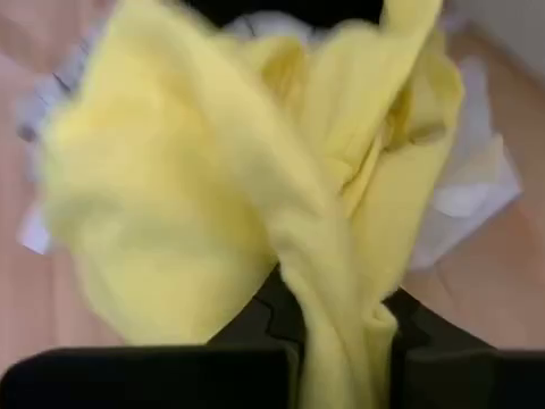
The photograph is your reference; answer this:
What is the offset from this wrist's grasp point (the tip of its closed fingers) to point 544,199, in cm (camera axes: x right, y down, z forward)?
(13.3, -2.2, 8.3)

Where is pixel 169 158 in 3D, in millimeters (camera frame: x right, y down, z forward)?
(-30, -13, 108)

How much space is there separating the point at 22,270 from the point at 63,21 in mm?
273

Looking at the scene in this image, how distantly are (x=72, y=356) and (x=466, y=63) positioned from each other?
0.879 ft

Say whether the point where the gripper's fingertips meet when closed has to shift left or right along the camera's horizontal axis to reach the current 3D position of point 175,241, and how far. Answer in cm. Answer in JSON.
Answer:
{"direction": "left", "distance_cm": 4.3}

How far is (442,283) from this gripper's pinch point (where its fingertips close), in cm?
11.7

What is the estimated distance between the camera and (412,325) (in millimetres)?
63

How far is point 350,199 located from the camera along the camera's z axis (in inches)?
3.97

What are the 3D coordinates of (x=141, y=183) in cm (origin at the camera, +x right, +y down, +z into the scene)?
(-3.8, -0.6, 10.7)

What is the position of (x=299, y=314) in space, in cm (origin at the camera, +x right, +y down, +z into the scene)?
(0.5, 2.1, 6.9)

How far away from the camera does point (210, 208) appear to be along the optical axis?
0.103 metres

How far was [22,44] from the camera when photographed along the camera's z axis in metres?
0.411

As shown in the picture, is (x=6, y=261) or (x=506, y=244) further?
(x=6, y=261)

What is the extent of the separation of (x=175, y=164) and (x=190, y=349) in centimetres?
7.9

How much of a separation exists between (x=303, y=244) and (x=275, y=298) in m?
0.013

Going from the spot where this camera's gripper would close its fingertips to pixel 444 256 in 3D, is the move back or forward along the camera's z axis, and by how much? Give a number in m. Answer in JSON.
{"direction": "forward", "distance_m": 0.090}

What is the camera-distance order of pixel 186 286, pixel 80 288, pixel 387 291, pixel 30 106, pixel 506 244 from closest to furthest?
pixel 387 291, pixel 186 286, pixel 506 244, pixel 80 288, pixel 30 106

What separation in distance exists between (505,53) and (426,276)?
0.503 feet

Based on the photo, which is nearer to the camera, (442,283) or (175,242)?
(175,242)

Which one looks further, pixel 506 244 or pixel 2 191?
pixel 2 191

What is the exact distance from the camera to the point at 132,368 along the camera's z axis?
0.035 metres

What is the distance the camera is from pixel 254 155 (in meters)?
0.090

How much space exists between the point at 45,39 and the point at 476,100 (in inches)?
16.71

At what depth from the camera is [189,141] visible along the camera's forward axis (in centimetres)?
10.8

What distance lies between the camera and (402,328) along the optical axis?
62 millimetres

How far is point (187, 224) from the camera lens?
103mm

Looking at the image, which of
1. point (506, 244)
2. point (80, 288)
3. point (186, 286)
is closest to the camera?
point (186, 286)
